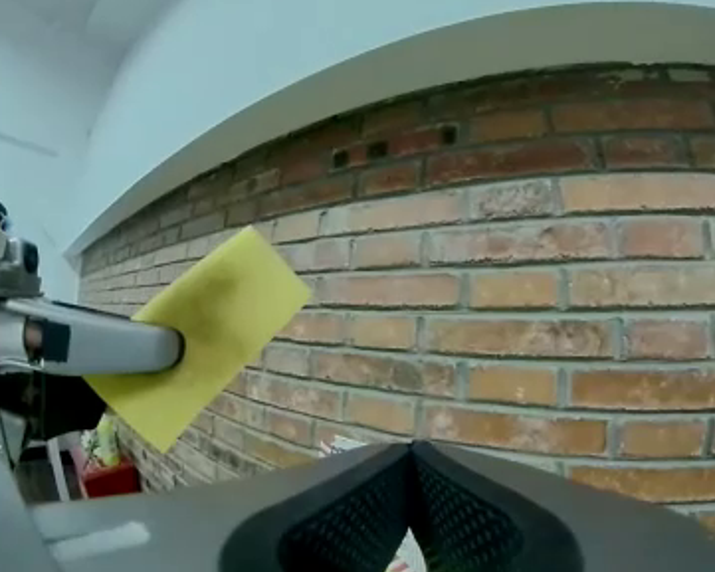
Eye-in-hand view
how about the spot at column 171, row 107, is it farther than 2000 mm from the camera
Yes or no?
no
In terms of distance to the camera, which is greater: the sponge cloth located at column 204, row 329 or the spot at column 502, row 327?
the spot at column 502, row 327
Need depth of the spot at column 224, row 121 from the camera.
490 mm
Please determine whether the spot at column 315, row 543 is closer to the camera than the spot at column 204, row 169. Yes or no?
yes
